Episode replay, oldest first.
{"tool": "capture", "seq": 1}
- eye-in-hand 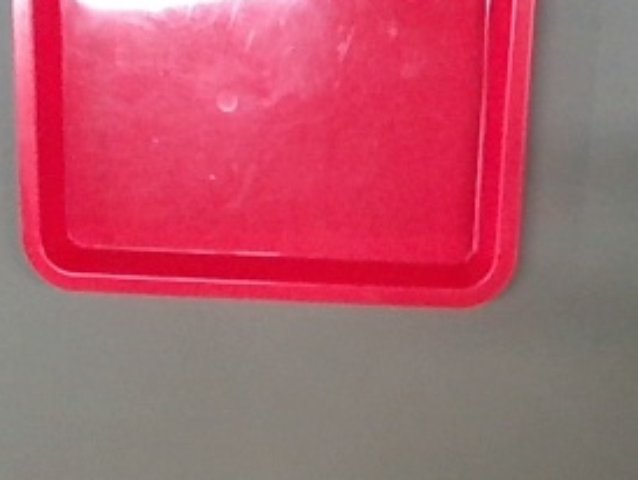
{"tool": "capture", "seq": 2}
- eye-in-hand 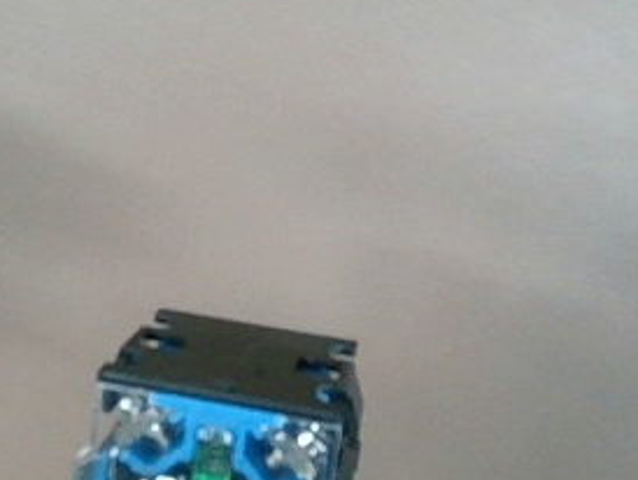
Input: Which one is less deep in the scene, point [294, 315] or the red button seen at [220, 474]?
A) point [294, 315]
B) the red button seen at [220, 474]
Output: B) the red button seen at [220, 474]
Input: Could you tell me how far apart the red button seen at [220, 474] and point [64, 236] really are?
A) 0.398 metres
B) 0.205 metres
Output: B) 0.205 metres
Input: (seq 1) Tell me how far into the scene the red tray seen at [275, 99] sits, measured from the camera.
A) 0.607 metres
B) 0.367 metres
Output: A) 0.607 metres
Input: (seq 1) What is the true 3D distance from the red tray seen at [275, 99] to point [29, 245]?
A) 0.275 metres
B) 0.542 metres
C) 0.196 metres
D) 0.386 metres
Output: C) 0.196 metres
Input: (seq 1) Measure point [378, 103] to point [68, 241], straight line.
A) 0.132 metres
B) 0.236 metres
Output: B) 0.236 metres
